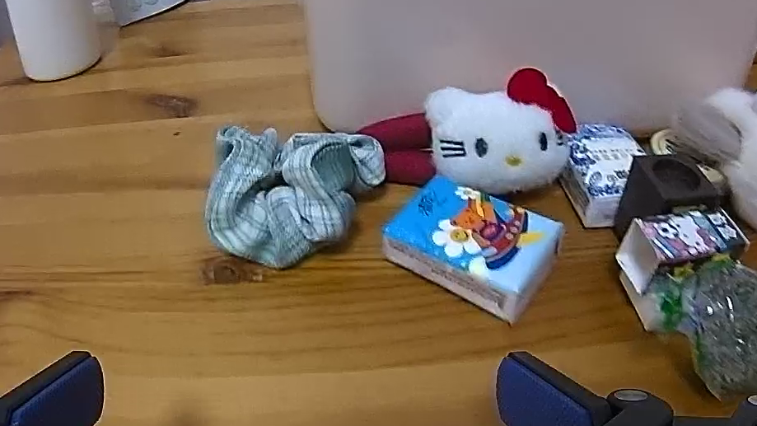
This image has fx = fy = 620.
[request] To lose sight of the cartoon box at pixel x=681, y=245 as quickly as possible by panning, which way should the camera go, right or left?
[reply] left
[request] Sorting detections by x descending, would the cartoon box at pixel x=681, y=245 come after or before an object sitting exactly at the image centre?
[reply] before
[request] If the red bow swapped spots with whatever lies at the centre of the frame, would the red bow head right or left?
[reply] left
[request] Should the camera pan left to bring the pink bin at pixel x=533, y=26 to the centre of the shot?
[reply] no
